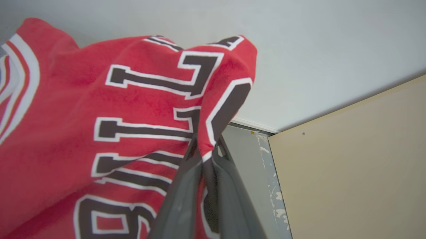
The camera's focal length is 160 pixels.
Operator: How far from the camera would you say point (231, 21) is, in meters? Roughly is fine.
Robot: 0.30 meters
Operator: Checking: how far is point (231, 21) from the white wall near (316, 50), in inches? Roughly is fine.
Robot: 8 inches
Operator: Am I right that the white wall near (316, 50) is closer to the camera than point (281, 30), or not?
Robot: No
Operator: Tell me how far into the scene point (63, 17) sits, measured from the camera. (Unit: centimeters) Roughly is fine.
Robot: 28 centimeters
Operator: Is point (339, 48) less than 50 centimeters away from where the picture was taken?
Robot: Yes
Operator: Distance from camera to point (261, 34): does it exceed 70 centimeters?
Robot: No
